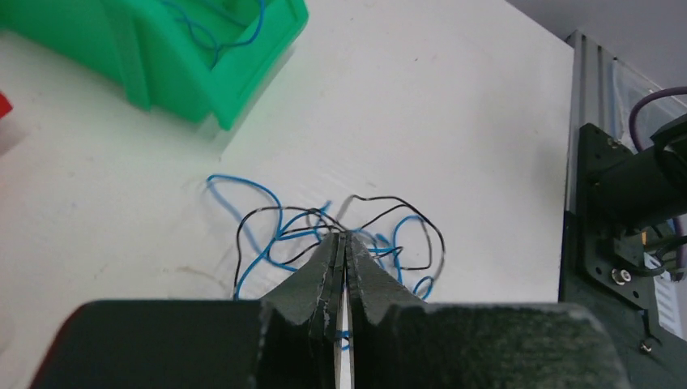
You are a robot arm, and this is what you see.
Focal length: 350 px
Camera view: the green bin at column 146, row 65 left or right of the gripper? -> Left
How far ahead of the fingertips, along the gripper's axis, is the green bin at column 146, row 65? -> 8.7 centimetres
